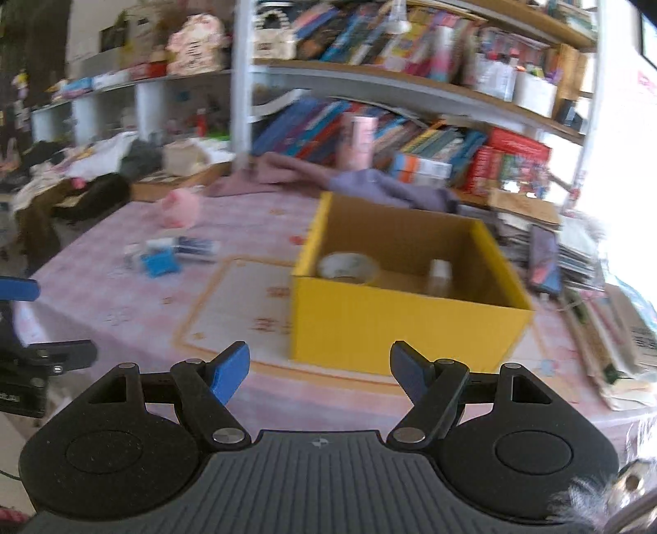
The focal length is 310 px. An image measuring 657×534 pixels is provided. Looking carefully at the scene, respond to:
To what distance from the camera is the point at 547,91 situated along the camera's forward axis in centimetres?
49.6

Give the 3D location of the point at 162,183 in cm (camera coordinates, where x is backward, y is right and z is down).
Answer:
(-61.6, -35.7, -20.7)

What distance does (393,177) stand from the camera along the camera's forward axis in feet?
2.440

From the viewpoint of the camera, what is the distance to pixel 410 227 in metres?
0.437

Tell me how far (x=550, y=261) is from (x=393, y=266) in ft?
1.117

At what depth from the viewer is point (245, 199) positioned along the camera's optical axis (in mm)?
672

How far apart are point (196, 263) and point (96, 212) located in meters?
0.468

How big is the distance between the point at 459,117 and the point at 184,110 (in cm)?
95.8

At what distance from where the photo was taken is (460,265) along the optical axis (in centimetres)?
44.7

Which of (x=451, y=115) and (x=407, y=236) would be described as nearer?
(x=407, y=236)

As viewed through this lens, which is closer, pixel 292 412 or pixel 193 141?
pixel 292 412

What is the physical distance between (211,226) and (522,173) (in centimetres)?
77.5

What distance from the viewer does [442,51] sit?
0.560 meters

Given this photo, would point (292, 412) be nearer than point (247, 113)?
Yes

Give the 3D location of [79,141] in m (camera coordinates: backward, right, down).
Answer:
(-0.883, -0.979, -0.541)

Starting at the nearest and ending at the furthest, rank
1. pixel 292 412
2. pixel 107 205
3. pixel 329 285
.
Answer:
pixel 329 285, pixel 292 412, pixel 107 205

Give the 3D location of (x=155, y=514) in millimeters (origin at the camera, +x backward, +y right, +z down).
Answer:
(-32, -26, 38)

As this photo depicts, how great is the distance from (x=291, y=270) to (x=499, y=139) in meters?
0.698

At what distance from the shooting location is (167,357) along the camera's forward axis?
309mm

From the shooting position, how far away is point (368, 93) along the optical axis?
800 mm

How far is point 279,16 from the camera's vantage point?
564 millimetres

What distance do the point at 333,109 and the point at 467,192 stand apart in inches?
17.12

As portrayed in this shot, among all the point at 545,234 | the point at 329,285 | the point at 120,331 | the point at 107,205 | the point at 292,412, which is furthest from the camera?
the point at 107,205
